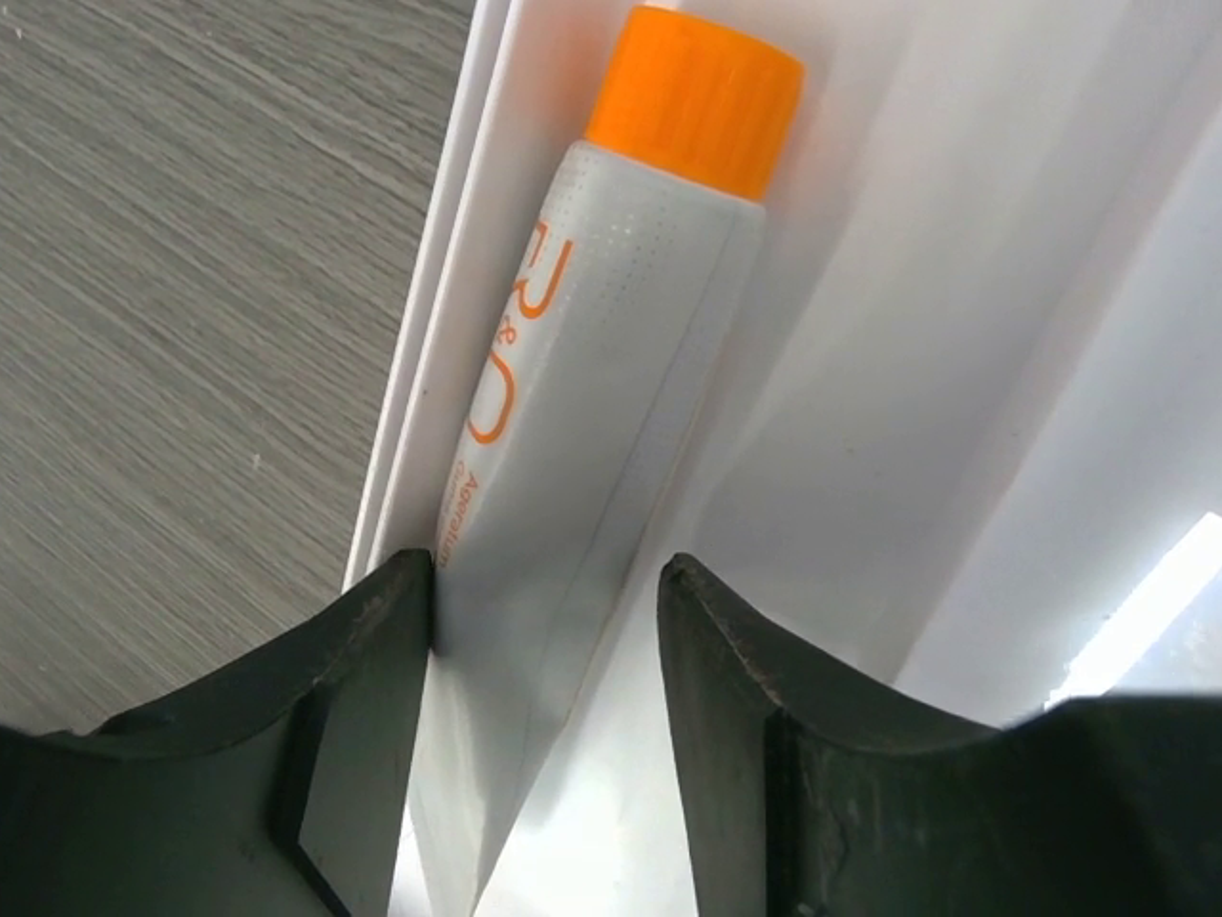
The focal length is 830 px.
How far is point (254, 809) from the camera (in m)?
0.06
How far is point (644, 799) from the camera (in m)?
0.17
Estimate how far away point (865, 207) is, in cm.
12.6
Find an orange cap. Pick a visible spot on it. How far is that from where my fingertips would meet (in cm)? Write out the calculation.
Where the fingertips would meet: at (539, 569), depth: about 14.9 cm
Orange cap: at (699, 90), depth: about 10.9 cm
Ahead = object depth - fingertip depth = 10.9 - 14.9 = -4.0 cm
Right of the fingertips: about 2.2 cm
Down from the fingertips: about -6.8 cm
Total distance = sqrt(ahead^2 + right^2 + down^2) = sqrt((-4.0)^2 + 2.2^2 + (-6.8)^2) = 8.2 cm
